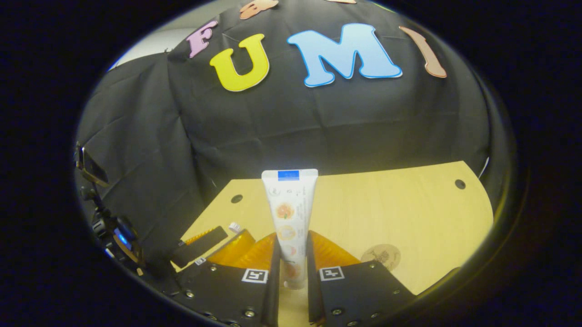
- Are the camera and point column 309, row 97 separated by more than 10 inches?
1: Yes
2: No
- 1
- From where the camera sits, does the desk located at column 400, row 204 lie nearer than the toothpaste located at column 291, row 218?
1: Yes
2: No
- 2
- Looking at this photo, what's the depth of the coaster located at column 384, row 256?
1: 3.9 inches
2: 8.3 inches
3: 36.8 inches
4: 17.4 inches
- 2
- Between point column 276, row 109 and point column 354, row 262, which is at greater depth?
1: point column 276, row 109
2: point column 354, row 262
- 1
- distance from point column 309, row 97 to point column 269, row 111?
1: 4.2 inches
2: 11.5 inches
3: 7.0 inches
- 3
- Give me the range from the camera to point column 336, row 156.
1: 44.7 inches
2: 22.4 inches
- 2
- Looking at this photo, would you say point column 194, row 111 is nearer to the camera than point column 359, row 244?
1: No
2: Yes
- 1
